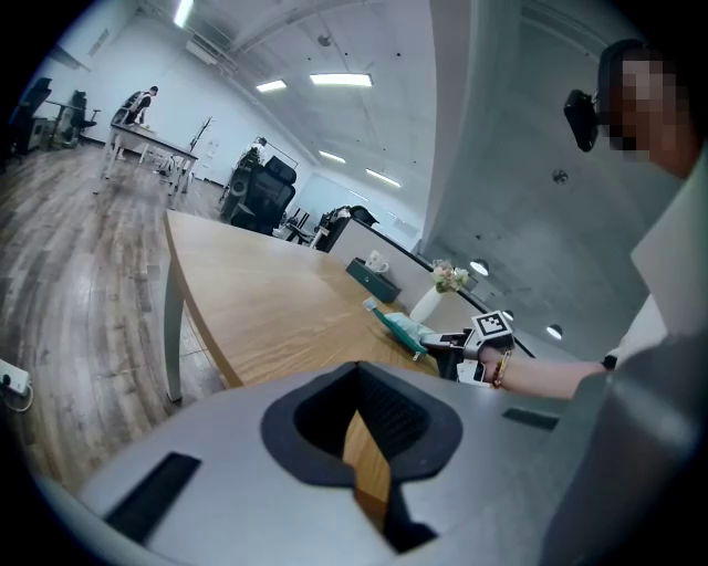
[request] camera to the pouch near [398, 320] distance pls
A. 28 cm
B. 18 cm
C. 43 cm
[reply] C.
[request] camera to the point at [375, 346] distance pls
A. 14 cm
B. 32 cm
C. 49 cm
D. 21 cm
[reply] B.
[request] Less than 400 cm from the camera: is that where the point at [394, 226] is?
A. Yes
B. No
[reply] B.
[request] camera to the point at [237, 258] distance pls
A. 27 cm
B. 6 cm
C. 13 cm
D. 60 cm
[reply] A.
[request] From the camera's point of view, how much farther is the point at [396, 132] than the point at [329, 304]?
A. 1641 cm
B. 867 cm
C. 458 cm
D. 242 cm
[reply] D.
